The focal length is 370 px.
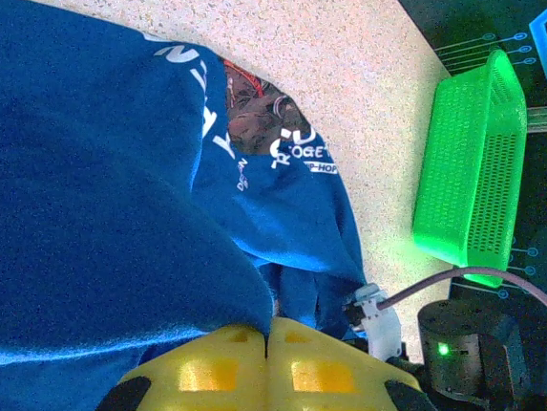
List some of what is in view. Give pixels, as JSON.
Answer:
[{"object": "royal-blue t-shirt", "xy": [71, 211]}]

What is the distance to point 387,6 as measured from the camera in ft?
1.73

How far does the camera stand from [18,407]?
22.8 cm

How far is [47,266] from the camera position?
15.1cm

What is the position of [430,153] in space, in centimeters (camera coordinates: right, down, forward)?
(26.5, -8.8, 63.4)

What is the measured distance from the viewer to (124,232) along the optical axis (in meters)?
0.16

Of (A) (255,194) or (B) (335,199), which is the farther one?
(B) (335,199)

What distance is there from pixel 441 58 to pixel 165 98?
0.59 meters

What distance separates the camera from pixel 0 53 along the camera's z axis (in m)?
0.20

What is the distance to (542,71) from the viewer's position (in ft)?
2.12

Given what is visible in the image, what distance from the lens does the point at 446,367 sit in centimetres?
29.5

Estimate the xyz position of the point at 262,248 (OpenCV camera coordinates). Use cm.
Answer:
(-1.0, 3.8, 33.1)

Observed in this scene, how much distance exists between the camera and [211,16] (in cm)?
32.0

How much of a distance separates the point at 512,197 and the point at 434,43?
1.102 ft

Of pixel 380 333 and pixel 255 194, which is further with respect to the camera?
pixel 380 333

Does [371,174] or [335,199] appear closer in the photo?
[335,199]

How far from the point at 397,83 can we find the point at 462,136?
13.4cm

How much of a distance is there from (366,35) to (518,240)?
540 millimetres
